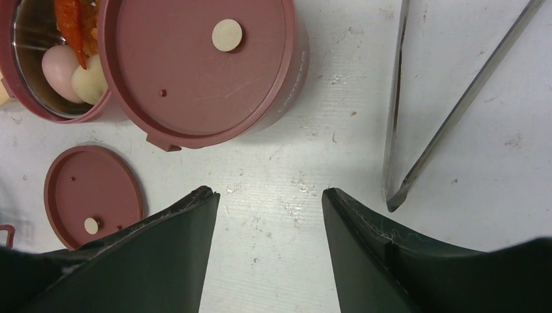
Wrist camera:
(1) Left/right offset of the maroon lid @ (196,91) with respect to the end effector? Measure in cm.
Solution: 5.1 cm to the left.
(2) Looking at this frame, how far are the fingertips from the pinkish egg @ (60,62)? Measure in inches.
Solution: 10.7 in in a straight line.
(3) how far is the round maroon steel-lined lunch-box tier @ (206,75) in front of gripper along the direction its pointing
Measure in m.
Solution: 0.086 m or so.
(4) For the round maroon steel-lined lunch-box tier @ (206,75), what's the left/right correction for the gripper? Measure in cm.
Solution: Looks like 4.4 cm to the left.
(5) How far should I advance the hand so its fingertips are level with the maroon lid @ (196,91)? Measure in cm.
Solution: That'd be 8.0 cm.
